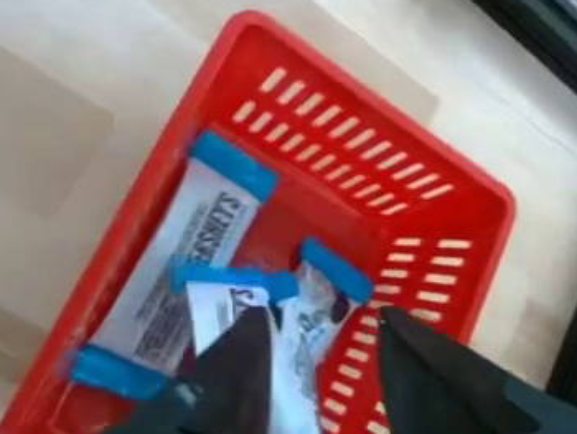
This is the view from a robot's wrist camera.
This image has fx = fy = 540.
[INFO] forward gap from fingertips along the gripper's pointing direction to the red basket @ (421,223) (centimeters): 10.3
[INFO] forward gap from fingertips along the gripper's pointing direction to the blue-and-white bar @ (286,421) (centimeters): 4.5
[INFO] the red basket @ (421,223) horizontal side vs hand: right
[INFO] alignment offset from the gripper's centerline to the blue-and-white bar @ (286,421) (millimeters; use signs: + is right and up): [-11, -58]
